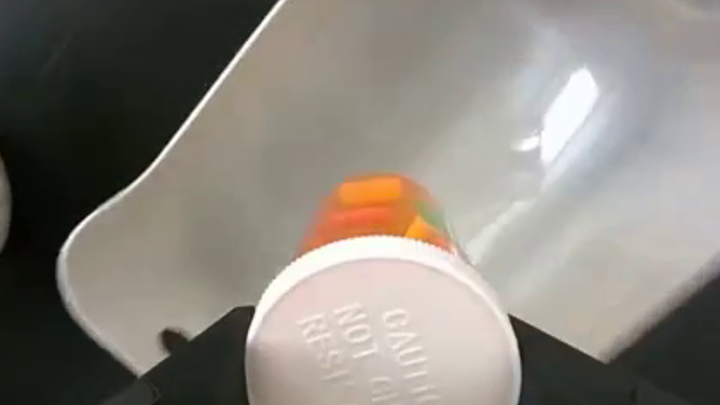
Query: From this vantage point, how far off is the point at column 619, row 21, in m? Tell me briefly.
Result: 0.213 m from the camera.
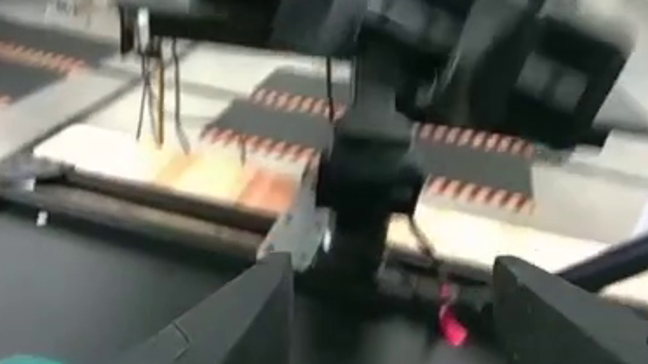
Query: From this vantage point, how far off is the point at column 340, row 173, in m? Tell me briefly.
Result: 0.440 m from the camera.
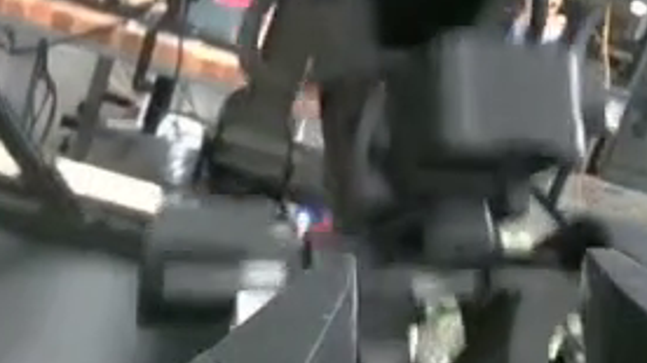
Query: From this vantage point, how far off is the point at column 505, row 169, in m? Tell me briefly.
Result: 0.222 m from the camera.
